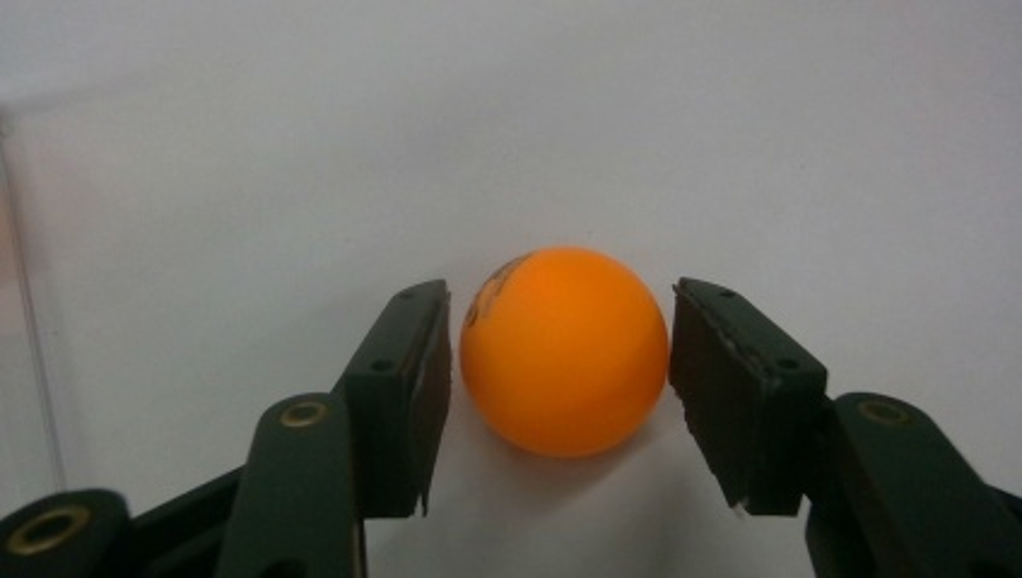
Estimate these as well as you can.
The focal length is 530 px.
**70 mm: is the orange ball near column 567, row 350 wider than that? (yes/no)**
No

